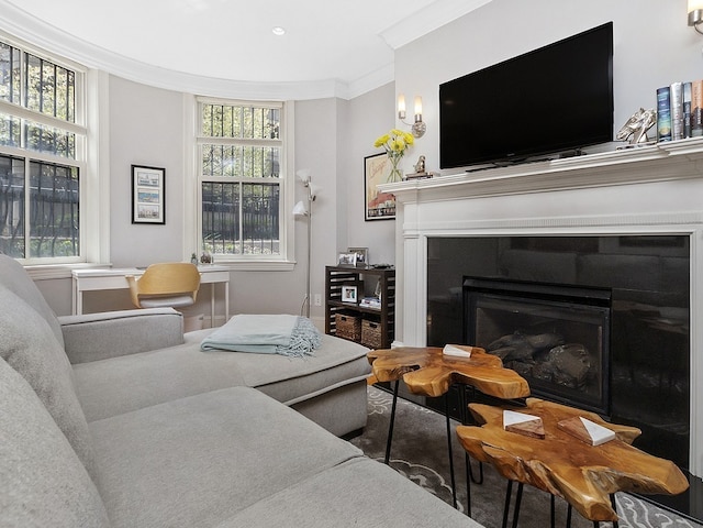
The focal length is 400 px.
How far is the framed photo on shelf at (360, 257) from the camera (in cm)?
395.4
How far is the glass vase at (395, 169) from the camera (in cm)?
312.6
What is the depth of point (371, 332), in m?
3.48
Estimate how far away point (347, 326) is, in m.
3.67
